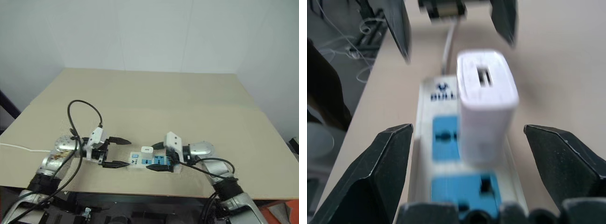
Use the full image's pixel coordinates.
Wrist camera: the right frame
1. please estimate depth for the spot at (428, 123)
about 12.2 centimetres
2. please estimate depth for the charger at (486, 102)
about 8.0 centimetres
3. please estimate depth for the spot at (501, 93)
about 8.3 centimetres
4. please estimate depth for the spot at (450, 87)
about 14.2 centimetres
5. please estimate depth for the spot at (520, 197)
about 9.4 centimetres
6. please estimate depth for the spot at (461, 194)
about 9.4 centimetres
